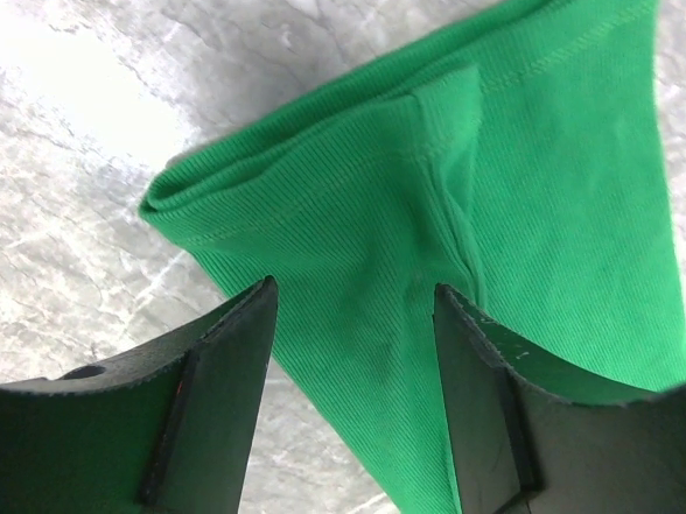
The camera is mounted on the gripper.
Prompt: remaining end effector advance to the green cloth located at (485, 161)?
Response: About 4.9 cm

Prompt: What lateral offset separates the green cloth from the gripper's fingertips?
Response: 4.8 cm to the right

